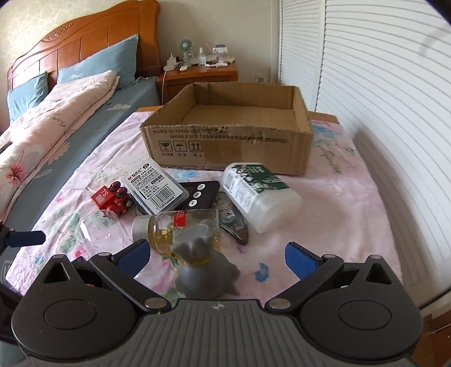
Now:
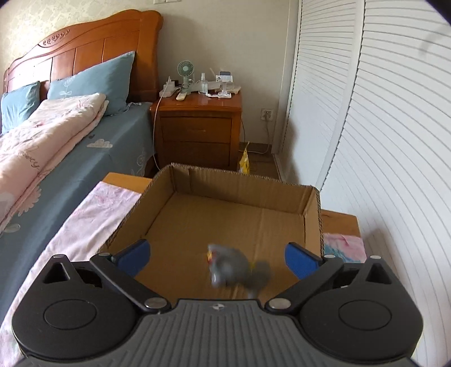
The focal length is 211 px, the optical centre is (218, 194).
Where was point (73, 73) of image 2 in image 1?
[81, 60]
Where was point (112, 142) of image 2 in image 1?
[129, 104]
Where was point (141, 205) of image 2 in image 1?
[178, 100]
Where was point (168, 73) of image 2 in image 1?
[170, 51]
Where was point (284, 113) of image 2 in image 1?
[276, 77]
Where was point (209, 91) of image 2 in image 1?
[207, 62]
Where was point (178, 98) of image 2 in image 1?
[181, 69]
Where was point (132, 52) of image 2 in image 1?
[135, 35]
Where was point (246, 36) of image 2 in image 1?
[235, 14]
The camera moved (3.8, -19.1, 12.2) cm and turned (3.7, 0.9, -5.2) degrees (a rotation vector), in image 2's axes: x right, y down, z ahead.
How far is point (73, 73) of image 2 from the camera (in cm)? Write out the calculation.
Match in image 1: (81, 60)
Lens distortion: too large to triangulate
Depth ~ 99.9 cm
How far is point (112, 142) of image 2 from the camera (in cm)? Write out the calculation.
Match in image 1: (129, 104)
Lens distortion: too large to triangulate
Depth ~ 75.9 cm
